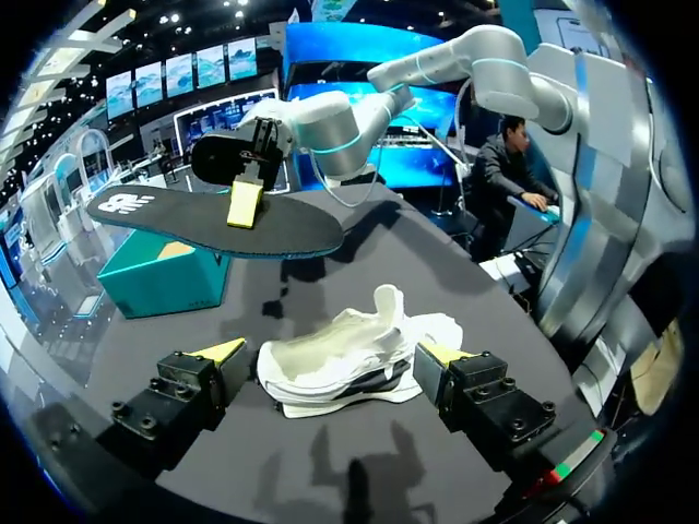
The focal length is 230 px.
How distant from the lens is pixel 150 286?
0.352 m

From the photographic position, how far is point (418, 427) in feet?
0.779

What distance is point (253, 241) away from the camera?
167mm

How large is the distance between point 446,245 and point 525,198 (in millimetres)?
852

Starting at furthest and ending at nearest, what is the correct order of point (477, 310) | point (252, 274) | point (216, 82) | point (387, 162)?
point (216, 82)
point (387, 162)
point (252, 274)
point (477, 310)

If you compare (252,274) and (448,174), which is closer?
(252,274)

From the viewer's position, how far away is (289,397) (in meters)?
0.229

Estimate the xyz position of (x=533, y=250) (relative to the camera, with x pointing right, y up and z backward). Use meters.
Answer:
(0.974, 0.056, -0.877)

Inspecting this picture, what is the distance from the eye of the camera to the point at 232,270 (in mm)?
529

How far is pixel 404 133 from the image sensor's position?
2.389 metres

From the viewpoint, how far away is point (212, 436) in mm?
217

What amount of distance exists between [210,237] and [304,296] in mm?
317

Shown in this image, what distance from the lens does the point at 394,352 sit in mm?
237

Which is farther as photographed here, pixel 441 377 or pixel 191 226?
pixel 191 226

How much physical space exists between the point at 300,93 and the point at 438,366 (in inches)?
96.46

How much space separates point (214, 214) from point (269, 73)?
6.364 metres

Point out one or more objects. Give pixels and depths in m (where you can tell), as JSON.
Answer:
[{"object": "shoe", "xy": [360, 349]}, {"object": "insole", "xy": [198, 213], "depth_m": 0.163}]

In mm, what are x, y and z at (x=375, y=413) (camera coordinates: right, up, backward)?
(45, -205, -262)
